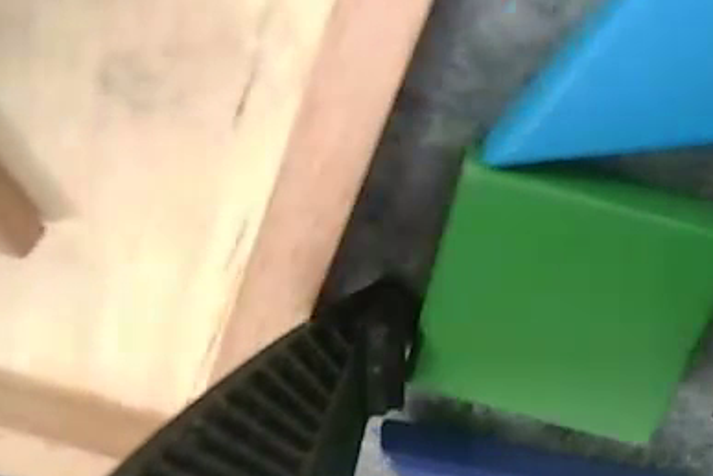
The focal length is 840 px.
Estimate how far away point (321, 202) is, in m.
0.105
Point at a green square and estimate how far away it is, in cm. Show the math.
Location: (575, 294)
Opposite edges: (435, 262), (703, 332)
Size in pixels = √((703 - 435)² + (332 - 262)²) = 277 px
Physical size ≈ 3.6 cm
Distance from the camera = focal length × physical size / size in pixels = 840 × 3.6 / 277 = 10.9 cm
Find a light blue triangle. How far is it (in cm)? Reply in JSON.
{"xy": [682, 59], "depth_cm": 9.7}
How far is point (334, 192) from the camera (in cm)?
10.4
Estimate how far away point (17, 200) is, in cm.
11.5
